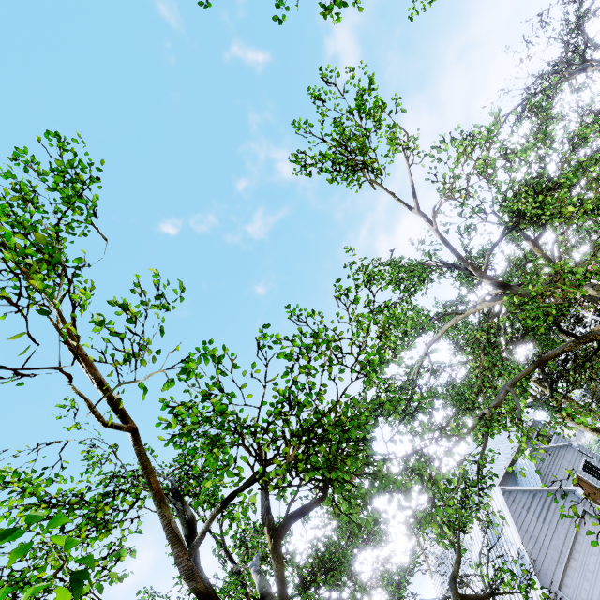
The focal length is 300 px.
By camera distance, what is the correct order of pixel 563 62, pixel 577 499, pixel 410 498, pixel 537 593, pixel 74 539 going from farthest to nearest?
pixel 563 62, pixel 577 499, pixel 537 593, pixel 410 498, pixel 74 539

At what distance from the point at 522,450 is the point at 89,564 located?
8.48 metres

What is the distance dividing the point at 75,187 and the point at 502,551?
25619 millimetres

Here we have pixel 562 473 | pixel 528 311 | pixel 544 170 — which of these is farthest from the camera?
pixel 562 473

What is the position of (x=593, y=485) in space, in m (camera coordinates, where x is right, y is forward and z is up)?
(21.98, 22.44, -13.85)

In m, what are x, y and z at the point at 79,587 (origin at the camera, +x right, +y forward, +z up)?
(-1.12, 1.52, -1.46)

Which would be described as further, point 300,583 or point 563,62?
point 563,62

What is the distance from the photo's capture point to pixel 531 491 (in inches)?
701

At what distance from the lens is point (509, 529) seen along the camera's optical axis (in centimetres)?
1647

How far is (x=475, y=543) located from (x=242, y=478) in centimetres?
2501

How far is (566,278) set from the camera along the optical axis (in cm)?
748

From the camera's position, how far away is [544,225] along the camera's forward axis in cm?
1071

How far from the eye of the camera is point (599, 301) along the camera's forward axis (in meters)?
24.3

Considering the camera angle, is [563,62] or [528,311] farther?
[563,62]

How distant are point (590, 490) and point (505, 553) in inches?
446

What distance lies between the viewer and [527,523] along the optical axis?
16.5 m

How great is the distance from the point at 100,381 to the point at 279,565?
4.36m

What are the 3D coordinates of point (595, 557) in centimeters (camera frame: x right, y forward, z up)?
(1514, 1535, -1317)

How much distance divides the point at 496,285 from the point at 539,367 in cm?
302

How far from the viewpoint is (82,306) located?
251 inches

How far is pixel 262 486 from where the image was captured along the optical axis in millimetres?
5367

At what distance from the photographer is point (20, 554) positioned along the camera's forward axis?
1.50 m

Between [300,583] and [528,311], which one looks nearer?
[528,311]
